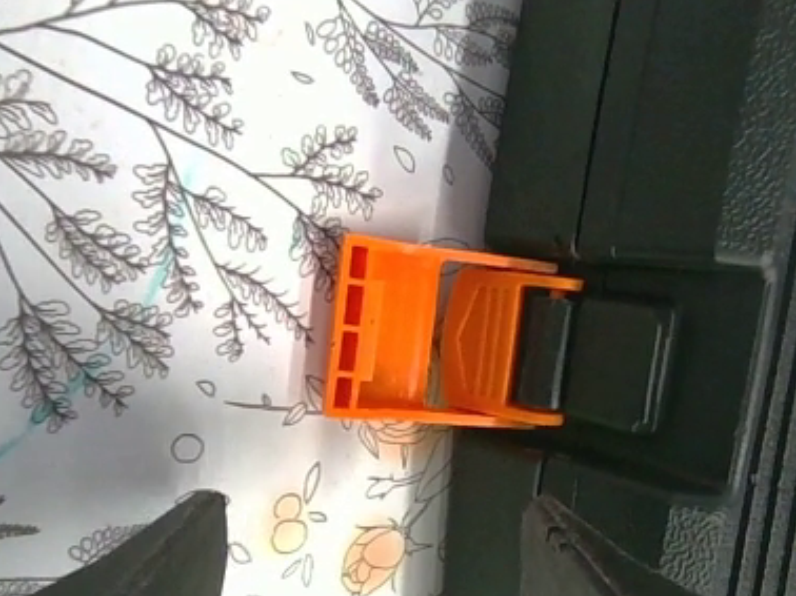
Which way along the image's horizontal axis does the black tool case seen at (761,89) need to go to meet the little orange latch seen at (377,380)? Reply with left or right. left
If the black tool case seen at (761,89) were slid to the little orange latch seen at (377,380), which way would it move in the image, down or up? down
